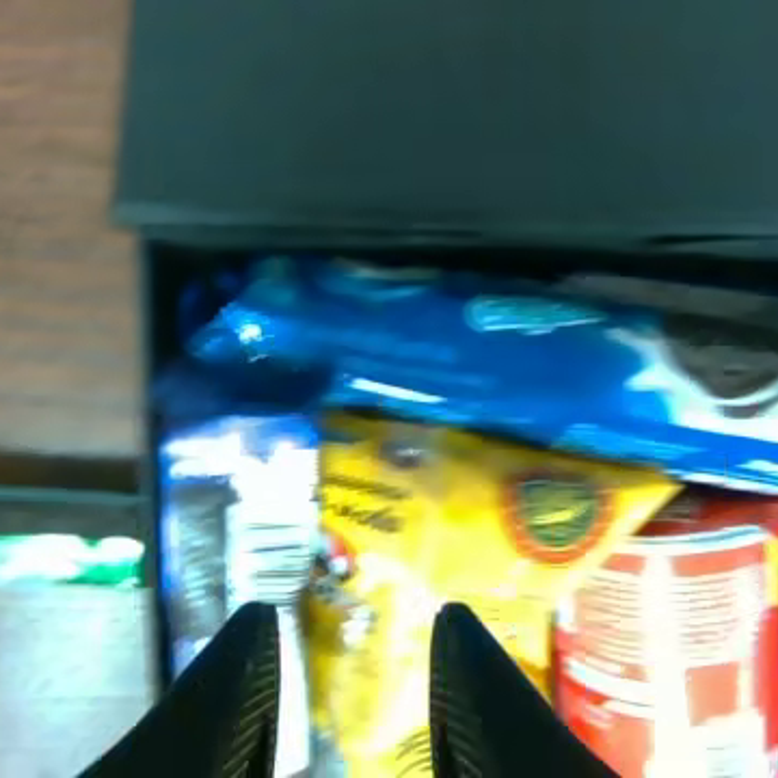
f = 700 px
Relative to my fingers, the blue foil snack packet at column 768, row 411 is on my right.
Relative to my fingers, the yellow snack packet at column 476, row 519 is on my right.
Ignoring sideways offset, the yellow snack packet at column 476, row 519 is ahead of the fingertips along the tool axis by 5.7 cm.
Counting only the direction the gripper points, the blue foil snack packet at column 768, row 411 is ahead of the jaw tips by 7.3 cm.
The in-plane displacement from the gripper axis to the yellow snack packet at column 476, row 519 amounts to 2.9 cm to the right and 2.2 cm down.
